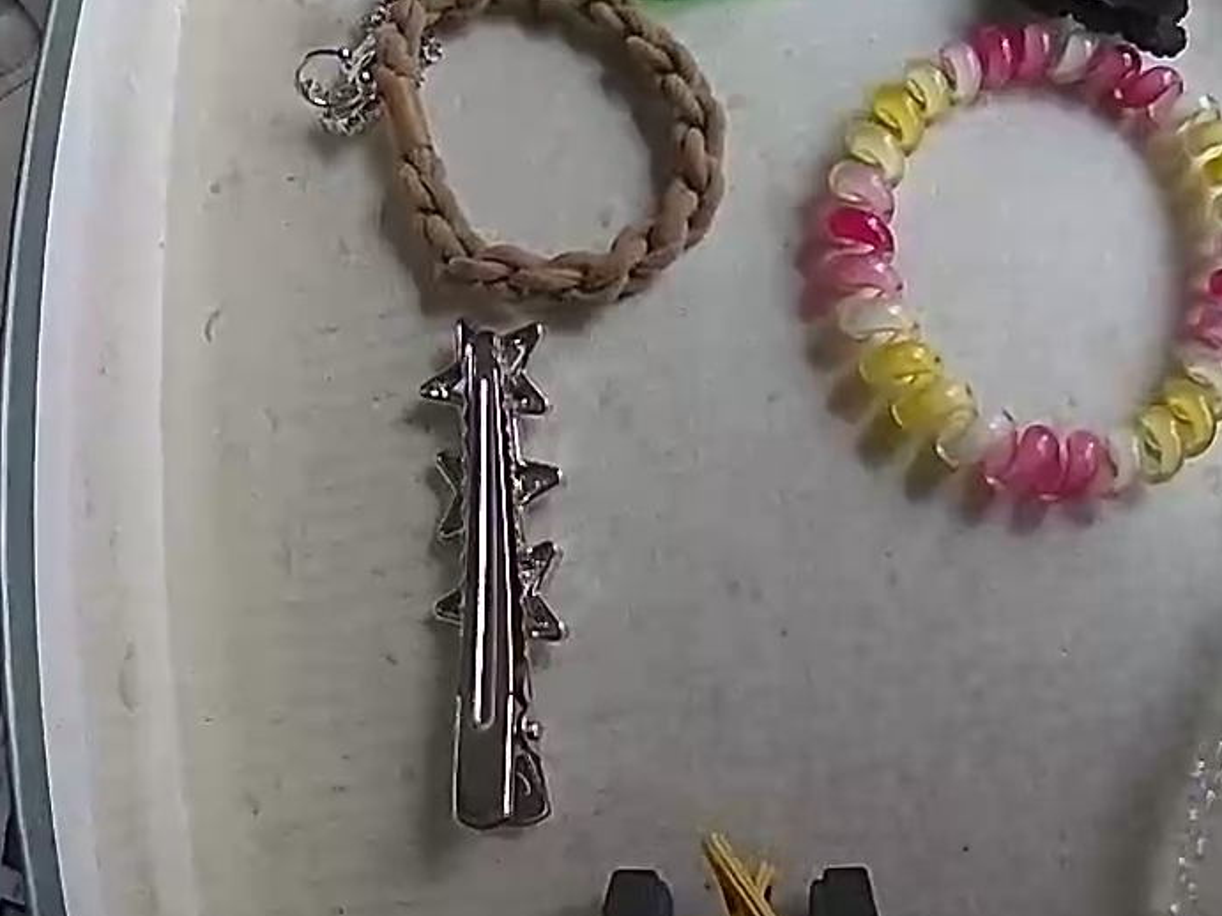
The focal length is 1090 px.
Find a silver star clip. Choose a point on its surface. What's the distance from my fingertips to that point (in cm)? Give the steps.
Where the fingertips would meet: pixel (742, 906), depth ≈ 13.1 cm
Silver star clip: pixel (492, 580), depth ≈ 13.0 cm
Forward = object depth − fingertip depth = 13.0 − 13.1 = -0.1 cm
Right of the fingertips ≈ -3.0 cm
Down from the fingertips ≈ -4.0 cm
Straight-line distance = √(forward² + right² + down²) = √((-0.1)² + (-3.0)² + (-4.0)²) = 5.0 cm
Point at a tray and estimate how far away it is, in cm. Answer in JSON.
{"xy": [200, 404], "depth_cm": 13.9}
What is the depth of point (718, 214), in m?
0.141
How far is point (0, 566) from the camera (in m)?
0.104
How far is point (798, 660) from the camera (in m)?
0.134
